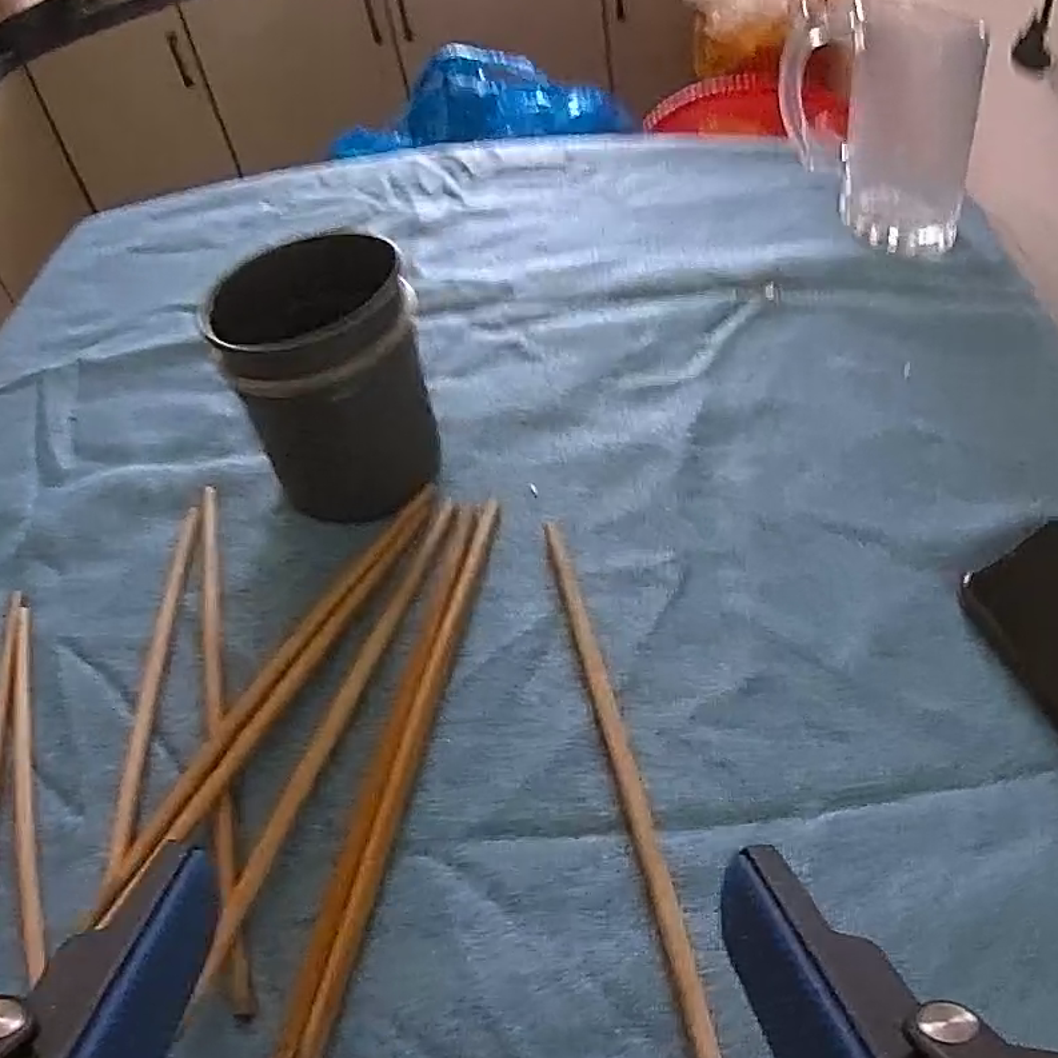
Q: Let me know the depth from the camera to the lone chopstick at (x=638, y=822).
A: Approx. 258 millimeters
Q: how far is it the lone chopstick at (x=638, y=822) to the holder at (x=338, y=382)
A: Approx. 185 millimeters
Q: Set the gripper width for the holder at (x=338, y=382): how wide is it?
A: Approx. 70 millimeters
